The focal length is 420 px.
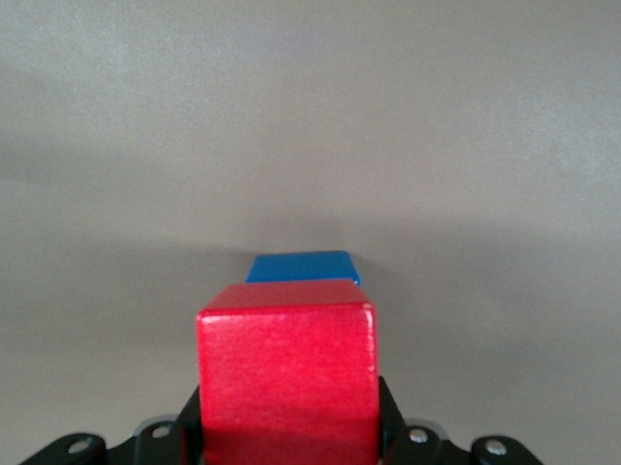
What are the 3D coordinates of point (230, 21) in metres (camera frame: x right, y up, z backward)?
(-0.038, 0.099, -0.201)

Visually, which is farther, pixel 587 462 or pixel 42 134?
pixel 587 462

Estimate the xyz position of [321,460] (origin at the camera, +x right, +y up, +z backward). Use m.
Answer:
(0.003, -0.064, -0.116)

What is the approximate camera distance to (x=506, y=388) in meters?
0.241

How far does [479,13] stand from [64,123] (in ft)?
0.683

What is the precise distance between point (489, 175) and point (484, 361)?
0.352ft

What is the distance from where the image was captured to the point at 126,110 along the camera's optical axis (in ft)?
0.680

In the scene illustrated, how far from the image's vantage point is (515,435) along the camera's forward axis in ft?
0.809

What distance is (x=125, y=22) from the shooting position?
20.0 centimetres

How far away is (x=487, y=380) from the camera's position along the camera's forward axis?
239 mm

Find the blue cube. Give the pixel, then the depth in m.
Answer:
(303, 267), 0.195 m

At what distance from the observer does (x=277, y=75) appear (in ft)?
0.675

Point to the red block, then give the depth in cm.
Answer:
(286, 378), 11.6 cm

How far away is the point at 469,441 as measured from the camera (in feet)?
0.809

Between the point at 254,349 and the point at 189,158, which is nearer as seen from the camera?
the point at 254,349

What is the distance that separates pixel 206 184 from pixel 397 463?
15.9 cm

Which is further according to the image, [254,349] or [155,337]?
[155,337]

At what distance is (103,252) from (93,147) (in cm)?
5.2

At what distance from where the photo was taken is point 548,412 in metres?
0.244
